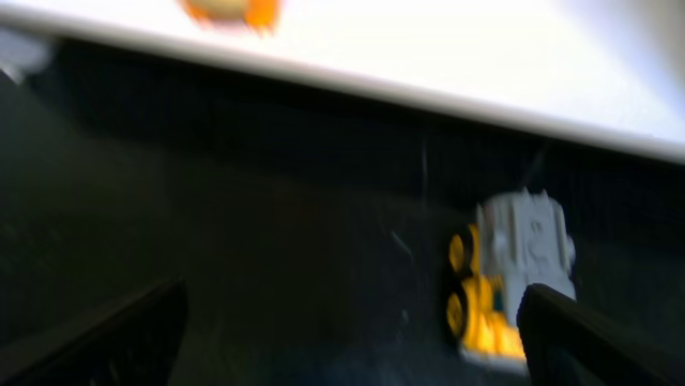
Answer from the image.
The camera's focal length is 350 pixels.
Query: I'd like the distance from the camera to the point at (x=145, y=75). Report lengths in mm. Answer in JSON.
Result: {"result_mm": 327}
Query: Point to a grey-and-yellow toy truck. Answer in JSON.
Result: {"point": [512, 277]}
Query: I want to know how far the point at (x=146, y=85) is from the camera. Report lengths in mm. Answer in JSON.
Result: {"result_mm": 323}
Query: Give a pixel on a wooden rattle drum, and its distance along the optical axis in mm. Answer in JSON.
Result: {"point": null, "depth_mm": null}
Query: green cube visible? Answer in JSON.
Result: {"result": false}
